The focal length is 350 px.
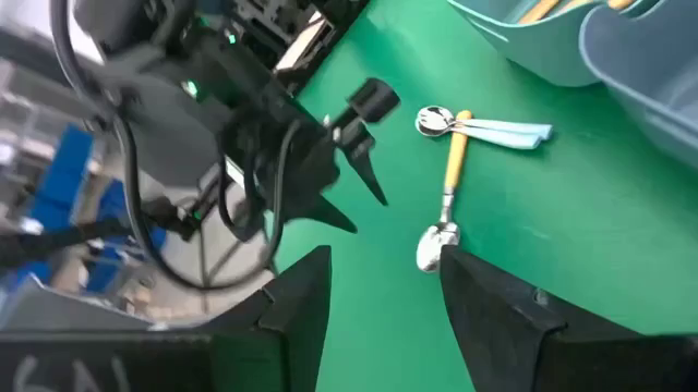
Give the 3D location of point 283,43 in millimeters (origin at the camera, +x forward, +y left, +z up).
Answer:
(2702, 531, 1205)

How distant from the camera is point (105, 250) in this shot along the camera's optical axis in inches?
133.94

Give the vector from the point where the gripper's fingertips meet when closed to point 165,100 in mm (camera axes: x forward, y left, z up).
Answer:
(84, 114, 73)

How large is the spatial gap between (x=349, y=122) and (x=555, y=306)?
24.9cm

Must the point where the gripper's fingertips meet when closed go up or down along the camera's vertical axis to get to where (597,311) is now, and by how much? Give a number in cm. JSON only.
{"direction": "down", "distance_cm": 6.5}

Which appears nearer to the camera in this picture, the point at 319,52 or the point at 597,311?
the point at 597,311

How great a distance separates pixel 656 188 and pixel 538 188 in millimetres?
83

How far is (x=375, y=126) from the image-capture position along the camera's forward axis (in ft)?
1.69

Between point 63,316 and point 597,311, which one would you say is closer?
point 597,311

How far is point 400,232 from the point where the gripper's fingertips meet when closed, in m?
0.31

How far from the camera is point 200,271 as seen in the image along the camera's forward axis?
285.8cm

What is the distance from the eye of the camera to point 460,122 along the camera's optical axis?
1.303 ft

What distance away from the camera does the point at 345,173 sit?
20.73 inches

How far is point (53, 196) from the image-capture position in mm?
3201

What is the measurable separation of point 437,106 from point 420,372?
0.30m

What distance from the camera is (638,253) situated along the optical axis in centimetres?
25.4

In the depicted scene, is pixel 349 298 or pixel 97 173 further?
pixel 97 173

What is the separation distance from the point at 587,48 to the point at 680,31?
9.8 centimetres

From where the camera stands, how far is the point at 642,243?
0.25 metres

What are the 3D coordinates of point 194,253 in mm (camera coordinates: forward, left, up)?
(3059, 1369, -466)

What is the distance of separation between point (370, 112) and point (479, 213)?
158 mm

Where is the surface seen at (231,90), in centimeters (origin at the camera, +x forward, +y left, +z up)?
(24.0, 8.2, 7.4)

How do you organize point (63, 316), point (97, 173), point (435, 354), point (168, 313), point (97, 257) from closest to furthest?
point (435, 354)
point (63, 316)
point (168, 313)
point (97, 257)
point (97, 173)

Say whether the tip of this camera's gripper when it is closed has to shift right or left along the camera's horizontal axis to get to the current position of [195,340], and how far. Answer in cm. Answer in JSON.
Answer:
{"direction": "left", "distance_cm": 2.6}

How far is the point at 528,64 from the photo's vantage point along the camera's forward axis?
1.083 ft

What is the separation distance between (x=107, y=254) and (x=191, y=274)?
1.14m

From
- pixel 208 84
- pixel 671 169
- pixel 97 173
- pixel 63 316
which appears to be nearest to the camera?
pixel 208 84
